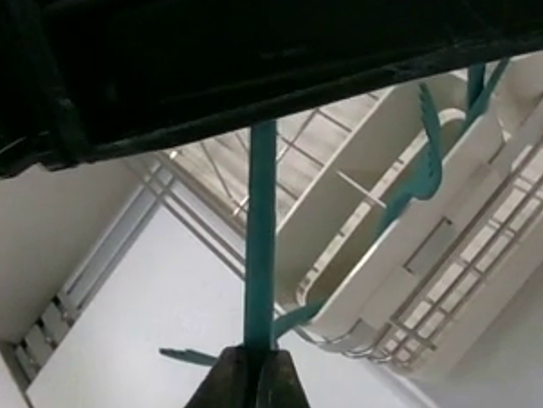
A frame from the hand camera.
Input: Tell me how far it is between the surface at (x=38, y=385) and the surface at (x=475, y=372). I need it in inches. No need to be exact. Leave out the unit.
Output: 17
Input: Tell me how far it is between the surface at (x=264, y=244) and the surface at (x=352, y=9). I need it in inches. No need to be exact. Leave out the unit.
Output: 2
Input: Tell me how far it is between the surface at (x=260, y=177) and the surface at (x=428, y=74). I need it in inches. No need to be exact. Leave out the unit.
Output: 2
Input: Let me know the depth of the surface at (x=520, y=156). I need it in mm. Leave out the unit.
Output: 345
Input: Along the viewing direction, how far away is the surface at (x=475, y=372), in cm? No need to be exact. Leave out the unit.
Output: 42
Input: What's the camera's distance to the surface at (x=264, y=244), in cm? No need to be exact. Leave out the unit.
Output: 14
